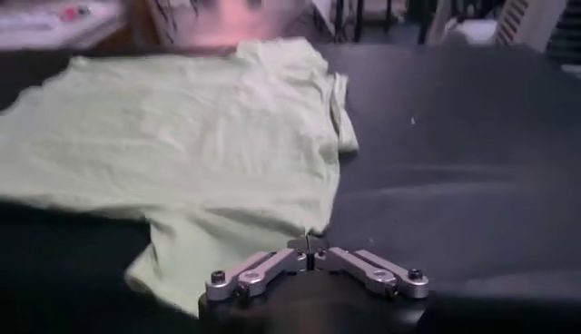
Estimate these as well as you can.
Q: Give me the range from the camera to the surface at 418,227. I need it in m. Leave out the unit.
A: 0.297
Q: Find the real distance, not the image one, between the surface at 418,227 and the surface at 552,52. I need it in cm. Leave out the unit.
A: 103.4
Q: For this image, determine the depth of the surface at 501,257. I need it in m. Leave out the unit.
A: 0.268
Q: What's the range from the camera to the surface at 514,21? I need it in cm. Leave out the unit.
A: 114.1
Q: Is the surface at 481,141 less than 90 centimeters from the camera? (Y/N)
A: Y
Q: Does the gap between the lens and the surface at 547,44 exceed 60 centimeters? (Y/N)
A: Y
